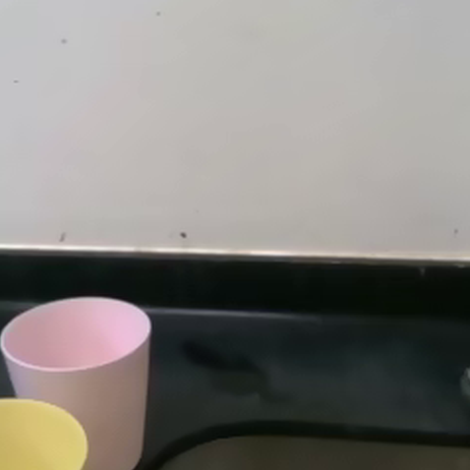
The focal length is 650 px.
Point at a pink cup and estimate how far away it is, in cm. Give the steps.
Location: (77, 339)
Endpoints: (14, 388), (145, 394)
Size in pixels = sqrt((145 - 14)^2 + (394 - 388)^2) = 131 px
Real size: about 6.6 cm
Distance from the camera = focal length * real size / size in pixels = 650 * 6.6 / 131 = 32.7 cm
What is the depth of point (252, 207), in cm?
48.9
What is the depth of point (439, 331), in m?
0.478
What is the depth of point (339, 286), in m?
0.488
